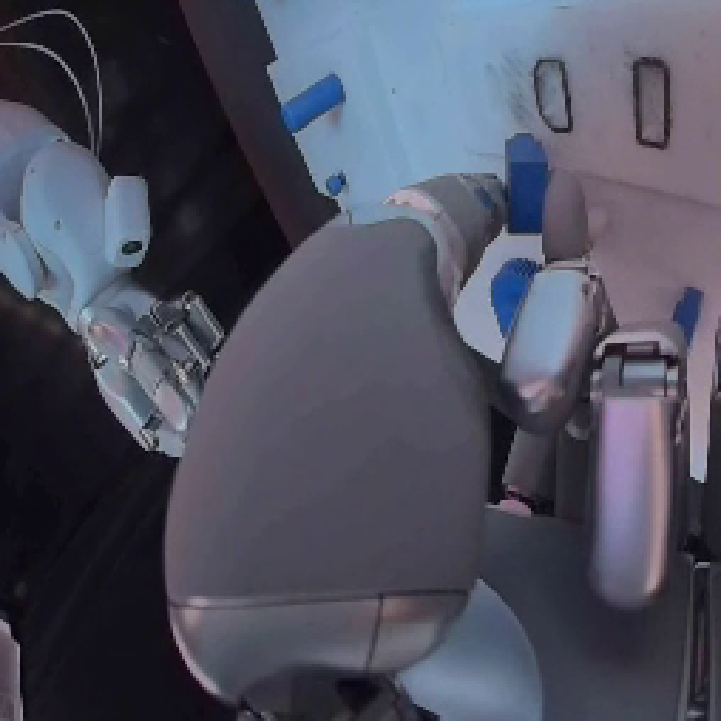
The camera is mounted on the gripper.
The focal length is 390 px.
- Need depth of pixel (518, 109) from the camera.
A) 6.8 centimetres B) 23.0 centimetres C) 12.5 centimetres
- C
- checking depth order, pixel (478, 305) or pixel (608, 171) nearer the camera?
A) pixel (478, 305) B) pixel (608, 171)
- B
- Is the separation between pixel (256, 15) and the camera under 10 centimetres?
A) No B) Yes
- A
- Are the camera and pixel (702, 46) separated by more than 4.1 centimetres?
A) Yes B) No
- A
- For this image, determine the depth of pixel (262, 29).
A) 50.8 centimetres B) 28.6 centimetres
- B
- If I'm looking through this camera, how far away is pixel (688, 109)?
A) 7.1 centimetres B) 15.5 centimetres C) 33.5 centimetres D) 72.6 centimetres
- A
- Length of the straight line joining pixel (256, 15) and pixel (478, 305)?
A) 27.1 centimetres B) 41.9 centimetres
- A
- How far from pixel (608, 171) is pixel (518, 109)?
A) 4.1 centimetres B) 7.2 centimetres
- A
